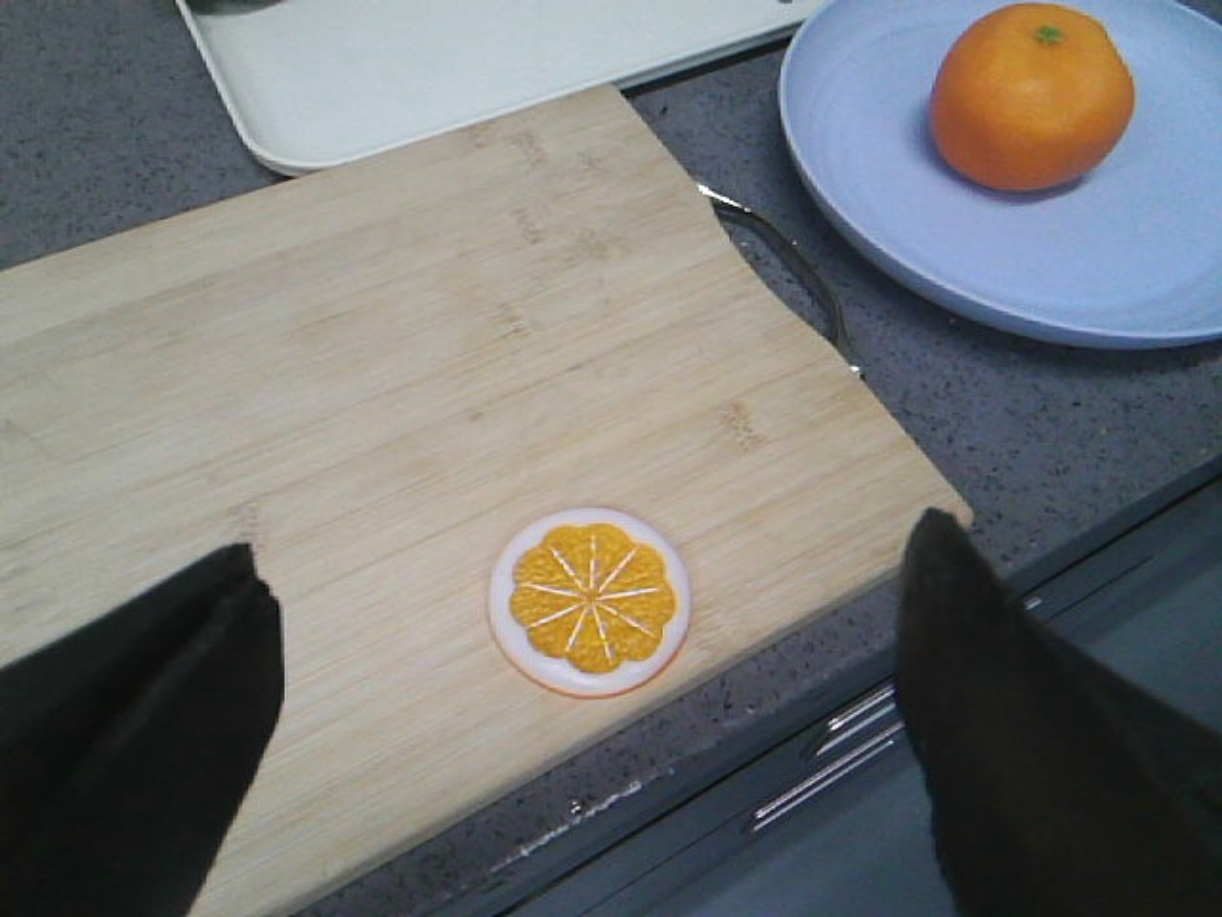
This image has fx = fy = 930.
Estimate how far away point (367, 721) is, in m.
0.252
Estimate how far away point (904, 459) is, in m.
0.305
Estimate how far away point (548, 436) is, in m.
0.304
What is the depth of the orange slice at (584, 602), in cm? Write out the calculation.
True size ≈ 5.7 cm
Opposite edges: (491, 602), (690, 602)
Size in pixels = 690 - 491 = 199 px
Distance = focal length · true size / size in pixels = 930 · 5.7 / 199 = 26.6 cm
